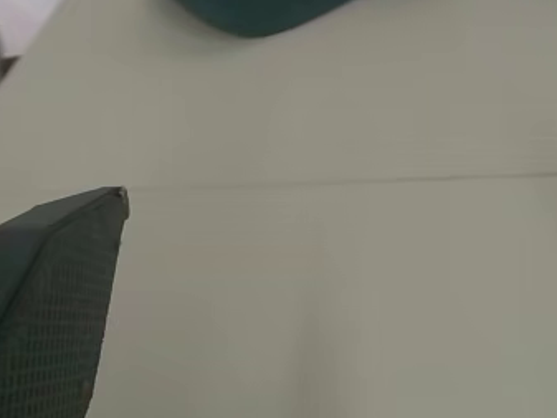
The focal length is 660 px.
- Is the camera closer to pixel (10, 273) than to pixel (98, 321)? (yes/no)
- yes
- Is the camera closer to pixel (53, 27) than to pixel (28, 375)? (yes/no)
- no
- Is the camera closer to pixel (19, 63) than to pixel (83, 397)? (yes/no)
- no
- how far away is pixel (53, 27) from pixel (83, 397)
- About 51.0 cm.
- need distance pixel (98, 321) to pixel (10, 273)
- The distance is about 2.4 cm.
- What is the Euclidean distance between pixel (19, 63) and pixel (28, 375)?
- roughly 49.4 cm
